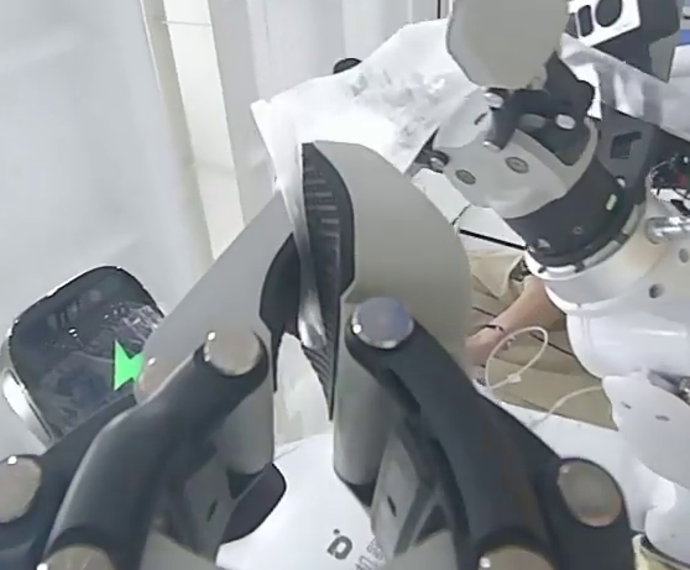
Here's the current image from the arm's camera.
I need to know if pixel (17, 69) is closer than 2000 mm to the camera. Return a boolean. false
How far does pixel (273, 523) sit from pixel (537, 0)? 468 mm
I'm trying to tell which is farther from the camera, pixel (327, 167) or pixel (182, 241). pixel (182, 241)
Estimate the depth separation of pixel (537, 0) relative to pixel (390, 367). 138 mm
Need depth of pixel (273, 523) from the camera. 545 mm
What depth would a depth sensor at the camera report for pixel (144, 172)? 4514 mm
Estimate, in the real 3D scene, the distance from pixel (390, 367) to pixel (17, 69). 4393 mm
